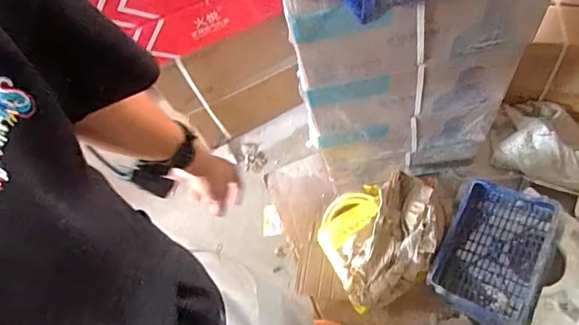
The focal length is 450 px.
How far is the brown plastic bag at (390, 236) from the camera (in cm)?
129.4
